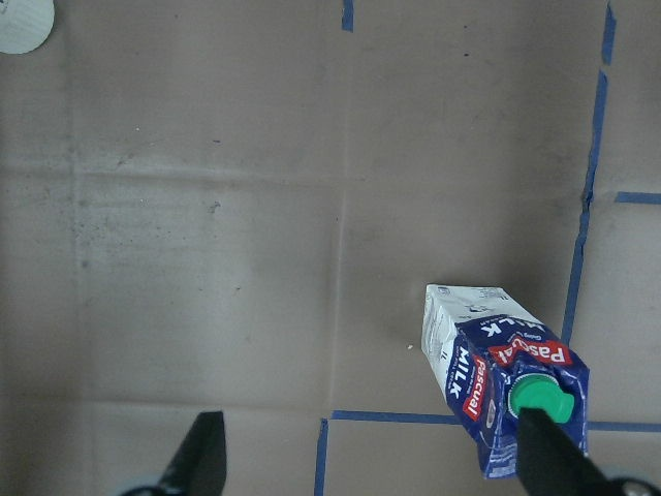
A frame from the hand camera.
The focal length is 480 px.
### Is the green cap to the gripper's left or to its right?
right

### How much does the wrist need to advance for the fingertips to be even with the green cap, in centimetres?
12.1

